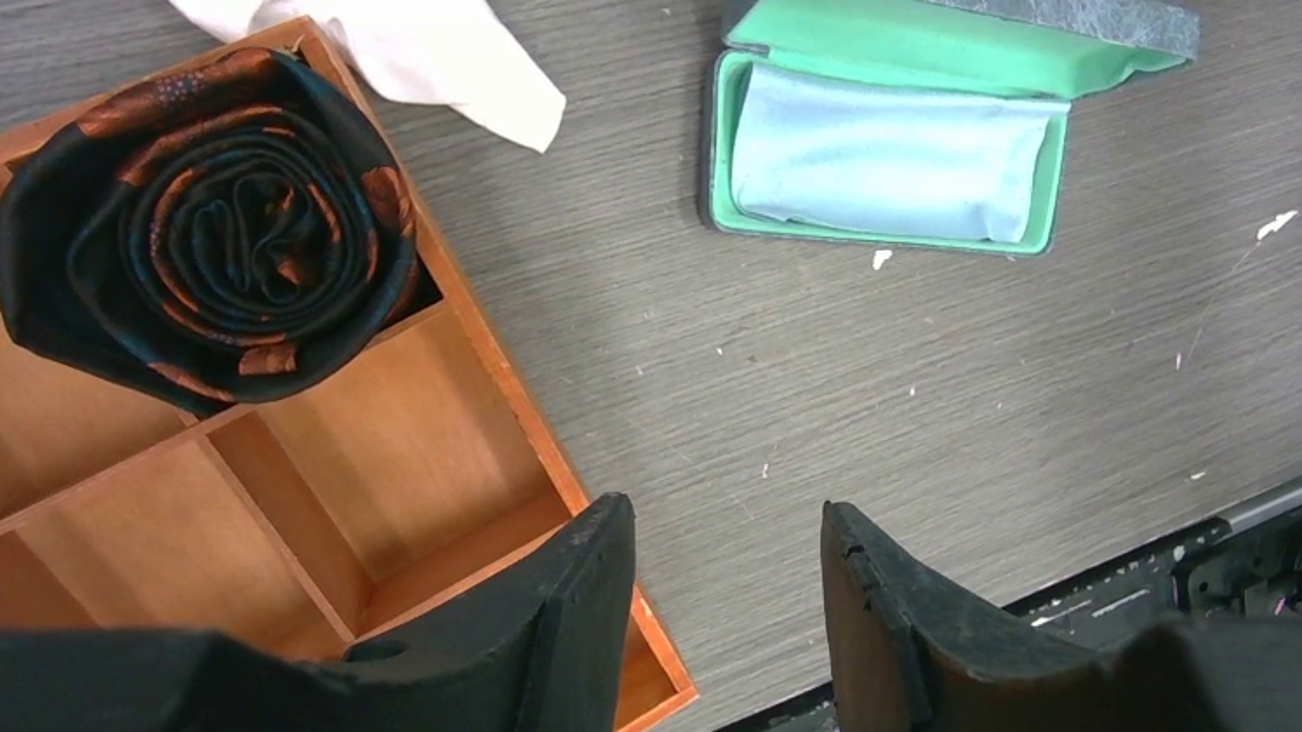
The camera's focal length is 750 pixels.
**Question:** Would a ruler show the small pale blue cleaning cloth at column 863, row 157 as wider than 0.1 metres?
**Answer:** No

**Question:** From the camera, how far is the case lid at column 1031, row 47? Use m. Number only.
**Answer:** 0.271

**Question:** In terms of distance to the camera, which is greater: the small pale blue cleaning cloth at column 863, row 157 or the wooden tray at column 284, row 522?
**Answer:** small pale blue cleaning cloth

